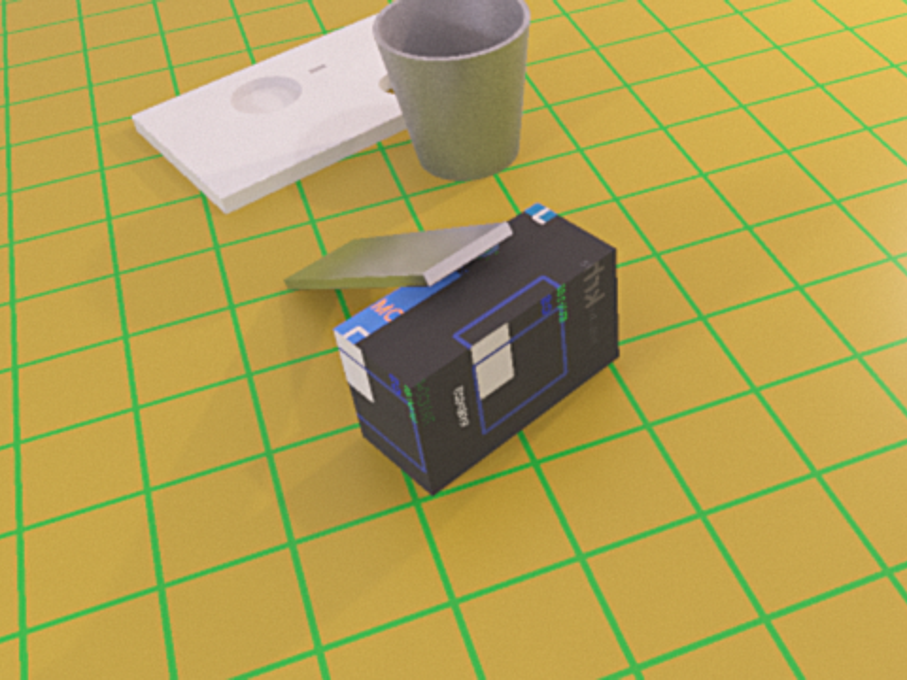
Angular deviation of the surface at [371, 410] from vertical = 0°
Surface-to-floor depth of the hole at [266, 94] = 0.8 cm
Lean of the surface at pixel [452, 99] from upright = 9°
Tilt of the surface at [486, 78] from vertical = 9°
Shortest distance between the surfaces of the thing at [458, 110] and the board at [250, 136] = 1.5 cm
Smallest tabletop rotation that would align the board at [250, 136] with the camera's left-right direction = 36°
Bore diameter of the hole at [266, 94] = 4.5 cm
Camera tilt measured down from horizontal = 43°
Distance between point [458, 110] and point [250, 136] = 14.6 cm
